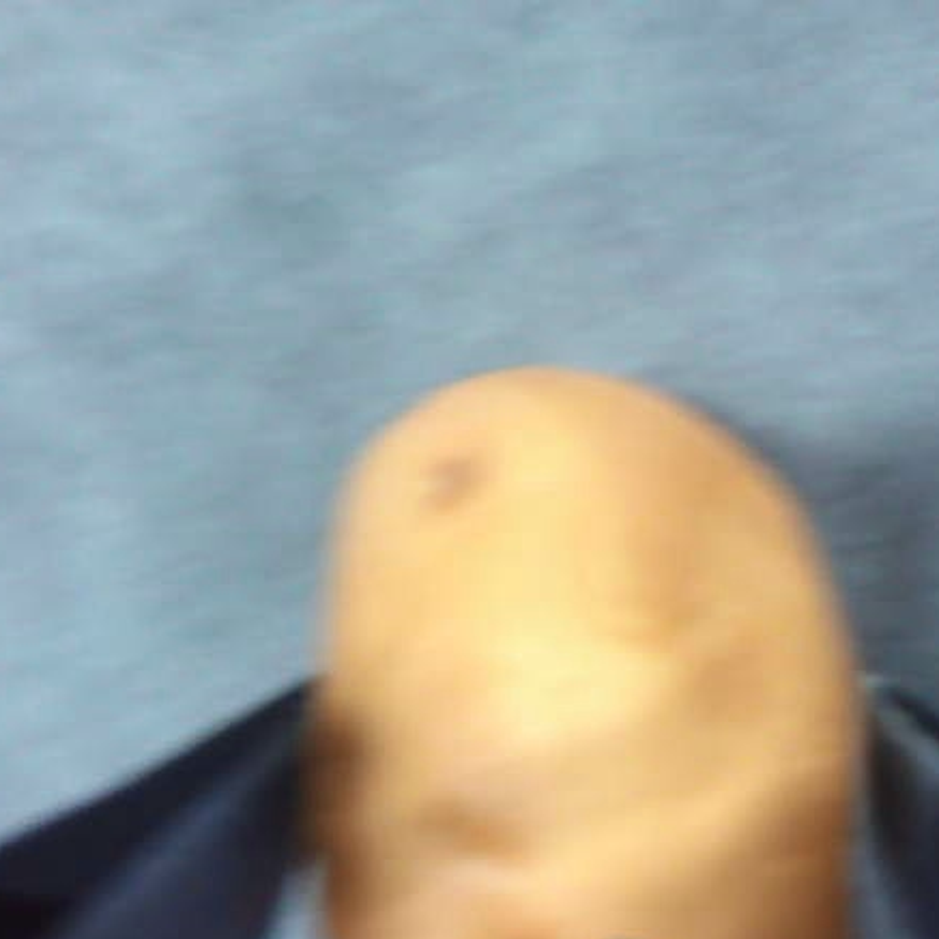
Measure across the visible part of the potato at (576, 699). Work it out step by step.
Physical size ≈ 6.0 cm
Edges: (314, 699), (856, 699)
Apparent size = 856 - 314 = 542 px
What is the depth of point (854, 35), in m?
0.148
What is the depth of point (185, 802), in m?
0.092
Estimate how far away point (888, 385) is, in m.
0.139
